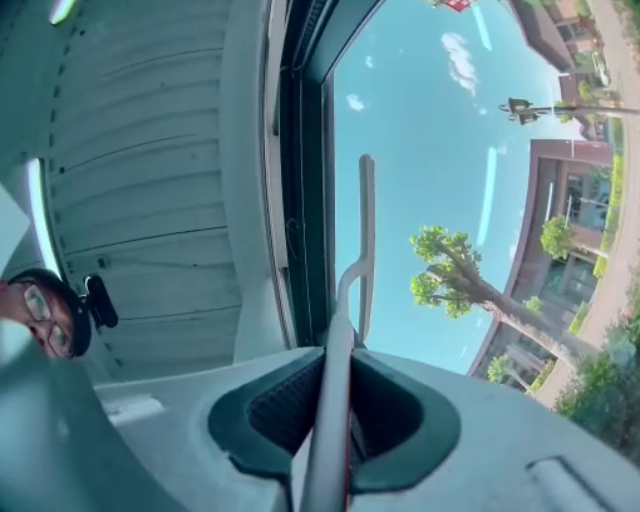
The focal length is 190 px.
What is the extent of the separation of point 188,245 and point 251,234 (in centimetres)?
57.5

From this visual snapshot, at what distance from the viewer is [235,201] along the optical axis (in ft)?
3.996

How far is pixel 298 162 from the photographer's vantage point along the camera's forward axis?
408 millimetres

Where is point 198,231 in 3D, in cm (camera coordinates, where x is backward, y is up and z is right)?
(-133.1, 18.3, -91.7)

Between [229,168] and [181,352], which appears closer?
[229,168]

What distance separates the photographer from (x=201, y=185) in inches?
48.66

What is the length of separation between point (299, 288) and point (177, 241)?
1.320 m

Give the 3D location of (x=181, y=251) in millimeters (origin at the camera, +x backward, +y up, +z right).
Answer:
(-1336, 34, -1082)

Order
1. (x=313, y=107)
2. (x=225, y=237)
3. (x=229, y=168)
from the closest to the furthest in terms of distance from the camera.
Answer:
(x=313, y=107), (x=229, y=168), (x=225, y=237)

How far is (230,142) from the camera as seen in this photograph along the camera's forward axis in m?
1.100

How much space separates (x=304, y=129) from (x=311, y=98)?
0.091 m

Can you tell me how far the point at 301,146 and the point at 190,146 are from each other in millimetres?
1274

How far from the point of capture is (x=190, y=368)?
166.4 cm

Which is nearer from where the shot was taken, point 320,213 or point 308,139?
point 308,139

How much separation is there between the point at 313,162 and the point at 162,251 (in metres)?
1.511

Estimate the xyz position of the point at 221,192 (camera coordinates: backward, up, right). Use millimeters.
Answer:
(-1290, 456, -721)

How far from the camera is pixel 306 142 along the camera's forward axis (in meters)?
0.399

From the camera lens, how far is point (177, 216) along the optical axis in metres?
1.256

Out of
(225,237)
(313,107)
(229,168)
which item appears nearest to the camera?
(313,107)

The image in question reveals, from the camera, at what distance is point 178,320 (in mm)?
1490

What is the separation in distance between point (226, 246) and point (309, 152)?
1236 mm

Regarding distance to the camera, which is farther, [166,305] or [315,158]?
[166,305]

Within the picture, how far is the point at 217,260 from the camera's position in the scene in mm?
1433
